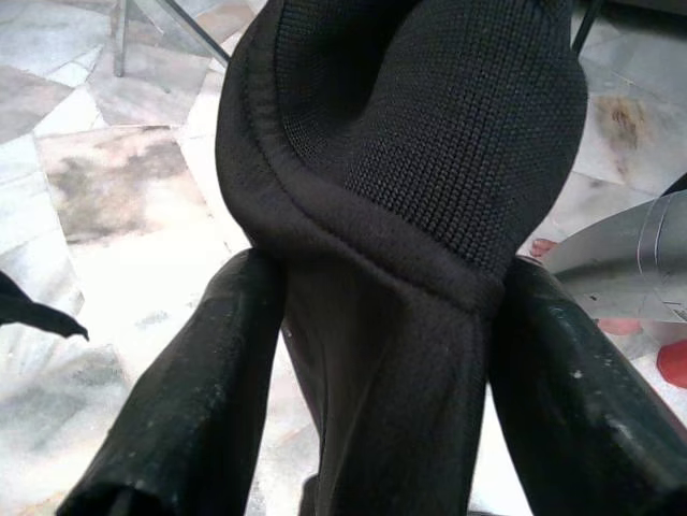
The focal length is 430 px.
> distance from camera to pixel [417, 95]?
6.9 centimeters
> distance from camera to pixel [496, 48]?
6.5 centimeters
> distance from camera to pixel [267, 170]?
8.8 centimeters
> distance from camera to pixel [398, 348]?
6.2 centimeters
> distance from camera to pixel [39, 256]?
89.4 centimeters
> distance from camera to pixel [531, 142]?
6.7 centimeters
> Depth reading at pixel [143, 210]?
92.9 centimeters
